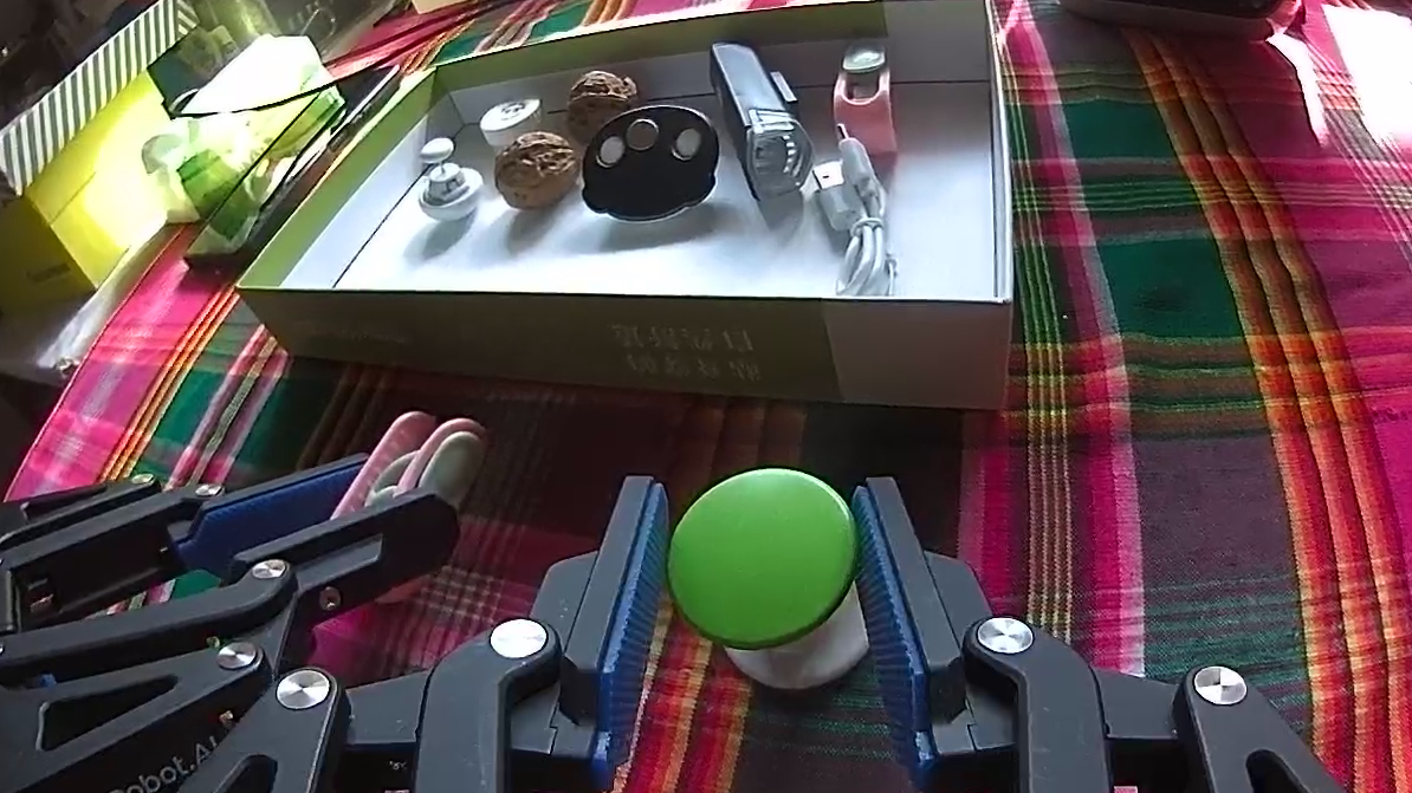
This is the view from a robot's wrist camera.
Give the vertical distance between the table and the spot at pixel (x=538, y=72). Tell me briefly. Measured up from the table, the spot at pixel (x=538, y=72) is at 0.024 m.
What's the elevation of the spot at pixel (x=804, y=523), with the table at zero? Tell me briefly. Relative to the table, the height of the spot at pixel (x=804, y=523) is 0.034 m.
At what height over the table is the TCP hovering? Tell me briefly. The fingertips are 0.025 m off the table.
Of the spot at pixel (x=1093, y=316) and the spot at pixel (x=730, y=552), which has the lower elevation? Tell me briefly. The one that's lower is the spot at pixel (x=1093, y=316).
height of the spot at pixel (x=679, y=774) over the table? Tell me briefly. The spot at pixel (x=679, y=774) is 0.000 m above the table.
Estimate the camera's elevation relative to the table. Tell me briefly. The camera is 0.141 m above the table.
